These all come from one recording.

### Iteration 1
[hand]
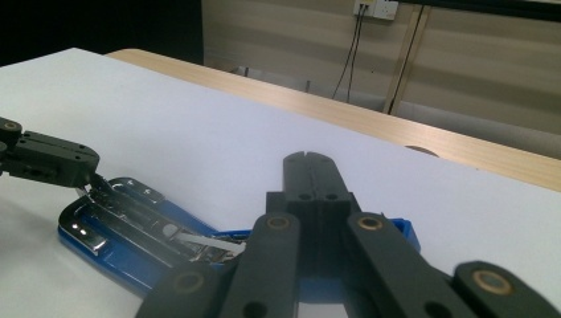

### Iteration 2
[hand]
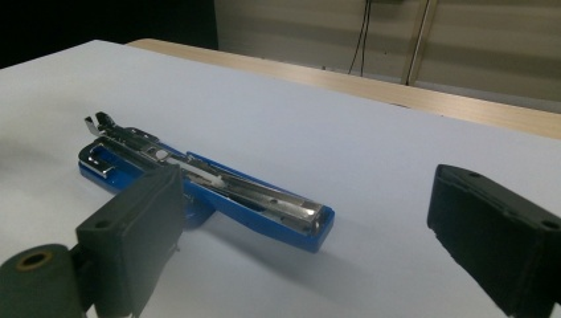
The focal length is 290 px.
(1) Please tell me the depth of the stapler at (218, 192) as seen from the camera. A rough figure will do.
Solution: 7 inches
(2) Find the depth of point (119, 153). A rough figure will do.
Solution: 9 inches
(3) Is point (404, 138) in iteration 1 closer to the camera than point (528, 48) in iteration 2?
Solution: yes
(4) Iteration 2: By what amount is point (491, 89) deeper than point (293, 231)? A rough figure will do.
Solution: 42 inches
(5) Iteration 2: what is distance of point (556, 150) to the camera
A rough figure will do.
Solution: 9 inches
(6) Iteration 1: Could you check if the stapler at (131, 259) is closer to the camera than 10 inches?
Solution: yes
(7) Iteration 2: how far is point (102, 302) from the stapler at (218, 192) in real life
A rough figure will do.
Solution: 4 inches
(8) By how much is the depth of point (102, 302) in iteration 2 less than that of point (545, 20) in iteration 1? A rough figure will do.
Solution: 37 inches
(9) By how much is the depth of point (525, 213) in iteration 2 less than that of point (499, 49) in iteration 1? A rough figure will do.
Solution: 41 inches
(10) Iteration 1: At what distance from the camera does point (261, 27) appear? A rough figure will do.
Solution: 56 inches
